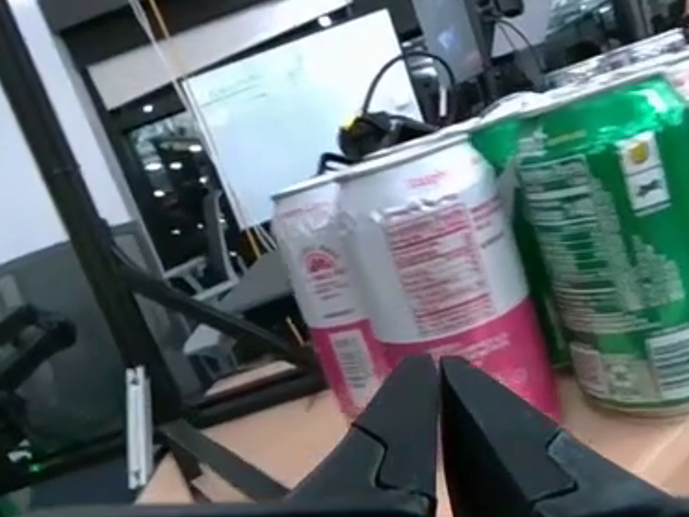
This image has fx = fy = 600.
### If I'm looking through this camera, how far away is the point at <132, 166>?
12.2 feet.

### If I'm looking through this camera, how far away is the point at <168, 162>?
12.0 feet.

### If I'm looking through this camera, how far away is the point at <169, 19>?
12.3 feet.

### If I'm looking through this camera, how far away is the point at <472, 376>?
0.3 feet.

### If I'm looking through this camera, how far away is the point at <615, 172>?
0.6 feet.

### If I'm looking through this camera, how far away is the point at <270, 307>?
4.0 feet.

